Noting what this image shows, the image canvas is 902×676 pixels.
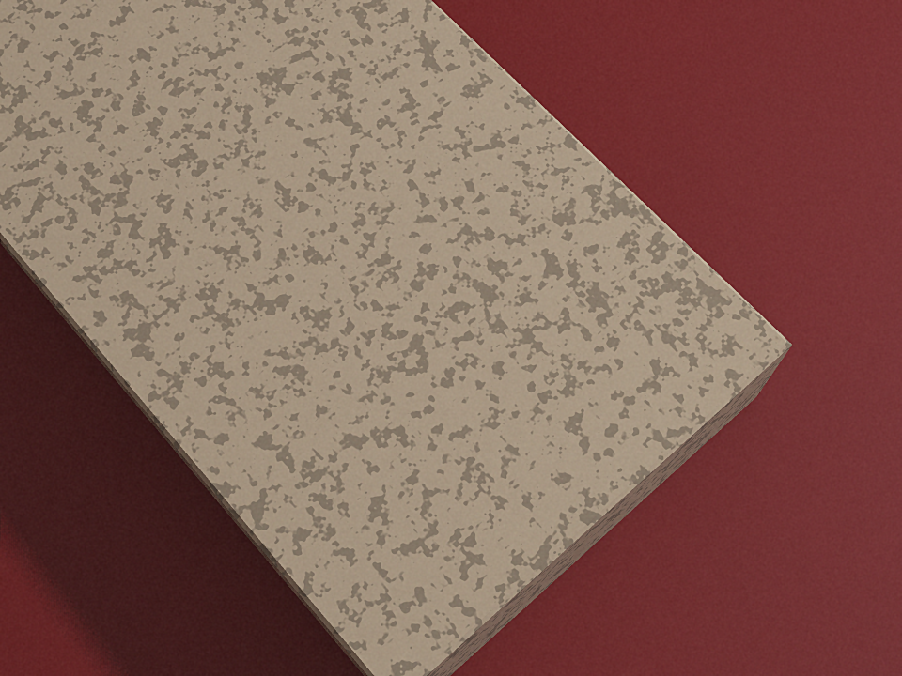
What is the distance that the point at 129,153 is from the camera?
0.258 meters

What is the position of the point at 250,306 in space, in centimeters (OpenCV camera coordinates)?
(-3.8, -0.6, 24.6)

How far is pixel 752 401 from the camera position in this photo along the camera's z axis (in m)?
0.274

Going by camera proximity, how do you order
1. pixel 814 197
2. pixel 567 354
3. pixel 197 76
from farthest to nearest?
pixel 814 197
pixel 197 76
pixel 567 354

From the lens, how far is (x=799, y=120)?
0.976 feet

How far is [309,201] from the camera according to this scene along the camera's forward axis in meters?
0.254

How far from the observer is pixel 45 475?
27.0cm

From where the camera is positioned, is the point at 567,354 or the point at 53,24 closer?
the point at 567,354

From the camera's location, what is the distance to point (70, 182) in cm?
25.6

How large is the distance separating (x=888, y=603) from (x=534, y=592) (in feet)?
0.235

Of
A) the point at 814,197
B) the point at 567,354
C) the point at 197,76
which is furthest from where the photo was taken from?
the point at 814,197

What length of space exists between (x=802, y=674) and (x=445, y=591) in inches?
3.05

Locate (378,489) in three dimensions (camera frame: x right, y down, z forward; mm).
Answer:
(-13, 27, 234)

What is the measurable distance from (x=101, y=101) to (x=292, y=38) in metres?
0.041

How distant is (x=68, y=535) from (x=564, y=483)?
10.4 centimetres

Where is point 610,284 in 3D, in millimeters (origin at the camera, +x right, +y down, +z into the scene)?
(30, -10, 247)

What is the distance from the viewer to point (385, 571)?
0.750ft

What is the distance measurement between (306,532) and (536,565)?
4.1 cm

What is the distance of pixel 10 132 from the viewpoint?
26.0 cm

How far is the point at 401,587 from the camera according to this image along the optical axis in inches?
8.97

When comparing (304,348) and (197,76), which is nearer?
(304,348)

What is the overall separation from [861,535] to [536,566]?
76mm
